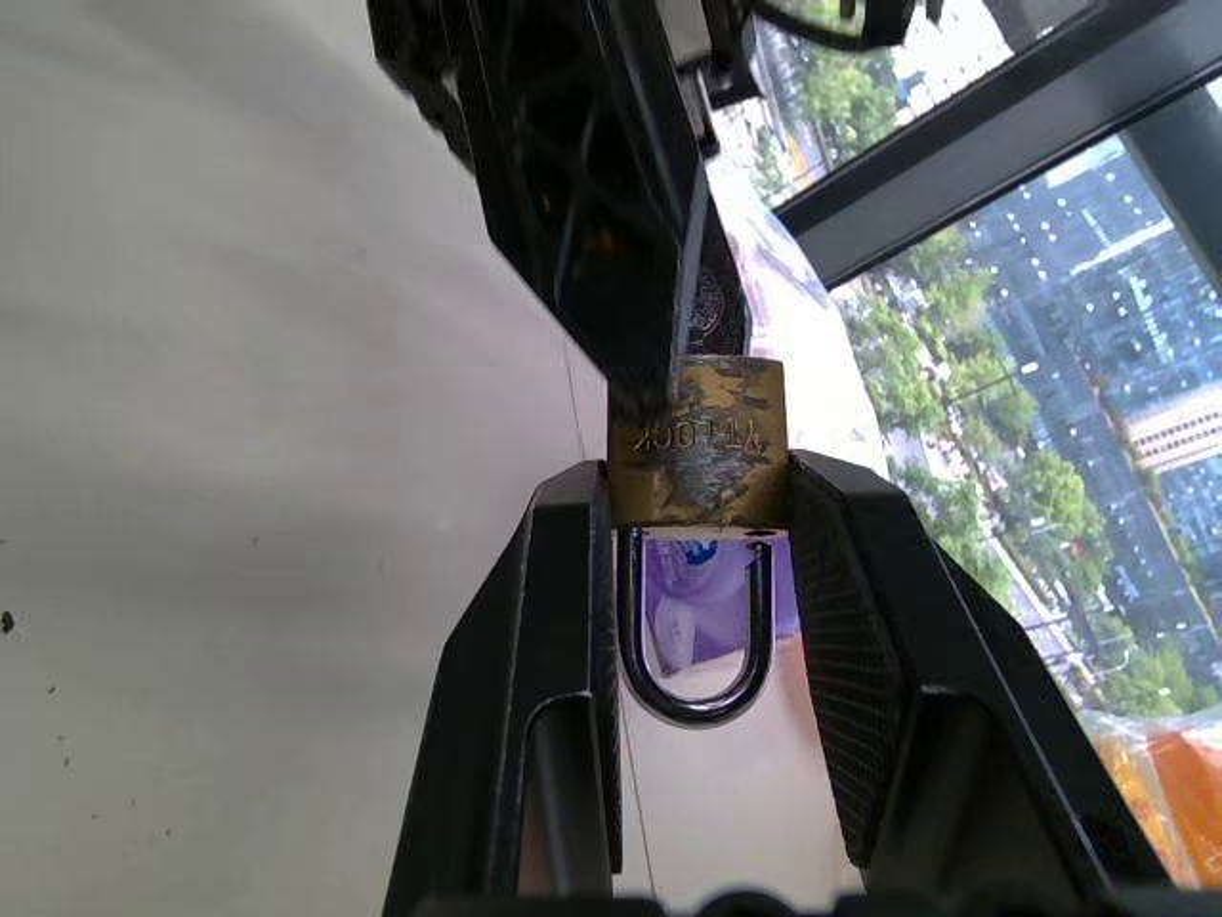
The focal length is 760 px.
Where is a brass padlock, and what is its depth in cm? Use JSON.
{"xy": [701, 472], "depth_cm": 9.9}
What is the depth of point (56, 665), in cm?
15.1
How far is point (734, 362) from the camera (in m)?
0.100
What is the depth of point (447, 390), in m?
0.284
